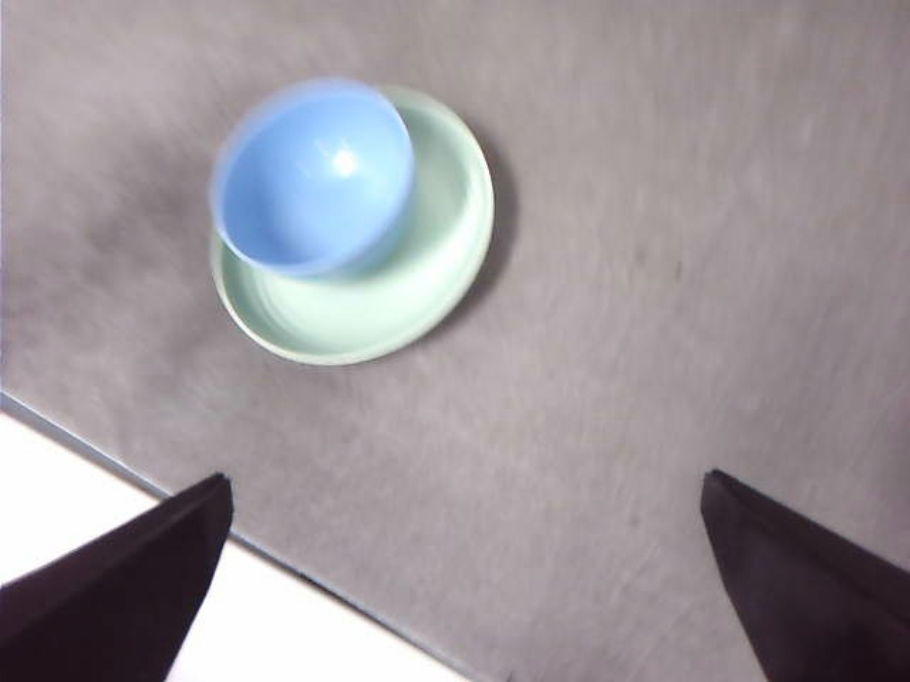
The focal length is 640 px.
Query: Estimate from the photo: is the green plate @ x=356, y=318 more than 10 centimetres from the gripper's fingertips in a straight line?
Result: yep
Query: Is it more than 80 centimetres in a straight line from the gripper's fingertips to the bowl @ x=314, y=174?
Result: nope
